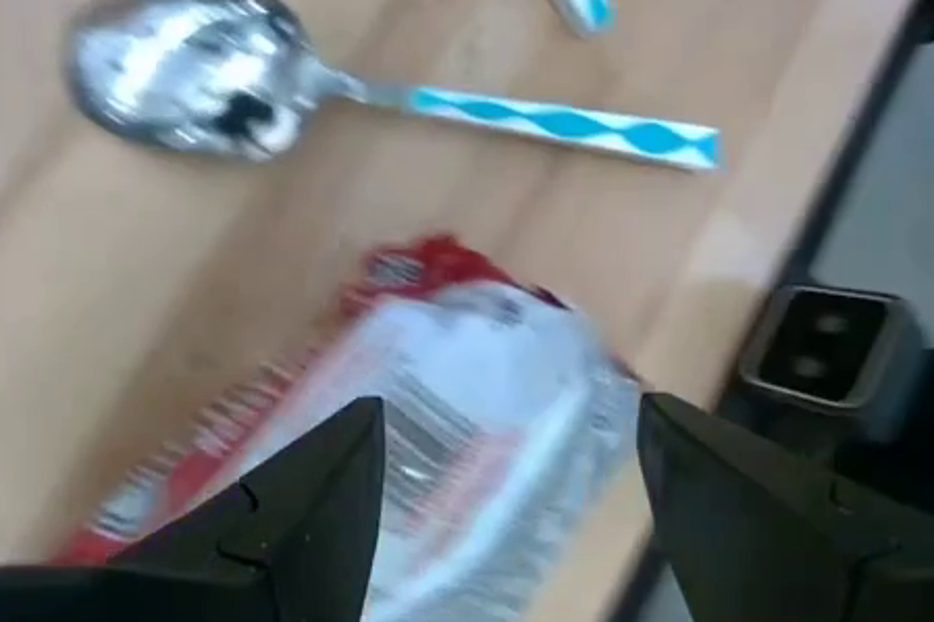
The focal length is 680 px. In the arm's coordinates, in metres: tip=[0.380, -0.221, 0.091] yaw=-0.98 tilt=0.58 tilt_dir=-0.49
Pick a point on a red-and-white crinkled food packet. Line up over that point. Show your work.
Red-and-white crinkled food packet: pixel (487, 365)
Where the gripper would land: (386, 369)
Error right in the picture ≈ 0.025 m
Error up in the picture ≈ -0.001 m
Picture right, in the arm's axes = (cos(yaw), sin(yaw)) = (cos(-0.98), sin(-0.98)) = (0.557, -0.830)
Picture up, in the arm's axes = (-sin(yaw), cos(yaw)) = (0.830, 0.557)
Move = error right × picture right + error up × picture up = 0.025 × (0.557, -0.830) + (-0.001) × (0.830, 0.557) = (0.013, -0.021) m
Target = tip + move = (0.380, -0.221) + (0.013, -0.021) = (0.393, -0.242) m
Length of the move = √(0.013² + (-0.021)²) = 0.025 m
Lined up to begin with (within 0.02 m)? 0.025 ≥ 0.02, so no
